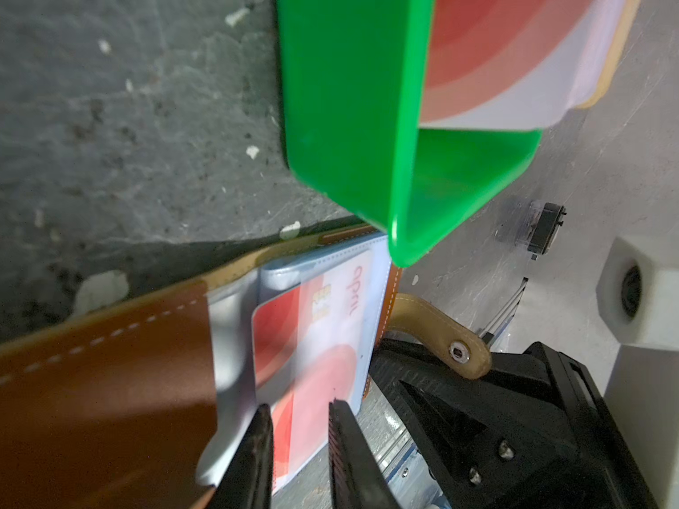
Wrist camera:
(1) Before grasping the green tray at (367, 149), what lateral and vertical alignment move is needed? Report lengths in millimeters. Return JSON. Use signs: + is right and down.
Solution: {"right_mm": 12, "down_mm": -79}
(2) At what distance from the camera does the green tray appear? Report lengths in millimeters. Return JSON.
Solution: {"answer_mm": 53}
